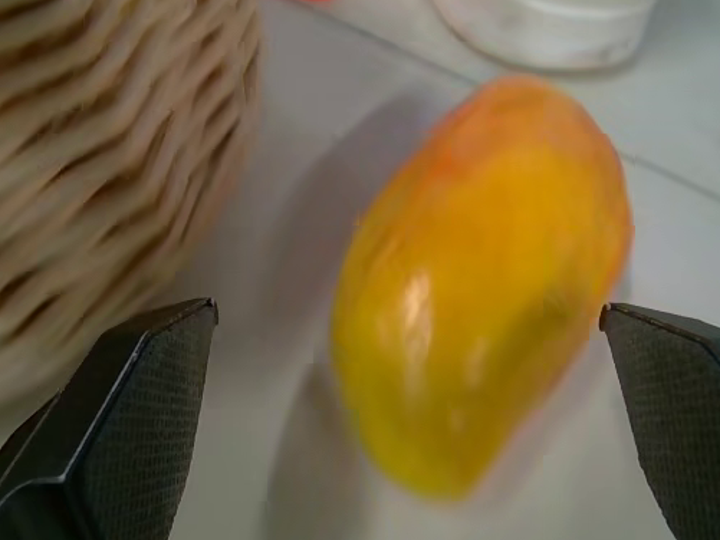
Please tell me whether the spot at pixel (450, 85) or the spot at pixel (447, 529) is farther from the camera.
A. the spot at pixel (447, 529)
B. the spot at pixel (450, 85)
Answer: B
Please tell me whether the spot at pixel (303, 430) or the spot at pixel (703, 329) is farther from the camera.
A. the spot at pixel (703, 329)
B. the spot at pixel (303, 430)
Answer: B
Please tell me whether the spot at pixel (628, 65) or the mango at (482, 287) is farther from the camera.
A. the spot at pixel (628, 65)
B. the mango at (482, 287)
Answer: A
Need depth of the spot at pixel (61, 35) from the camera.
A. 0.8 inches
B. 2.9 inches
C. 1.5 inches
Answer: B
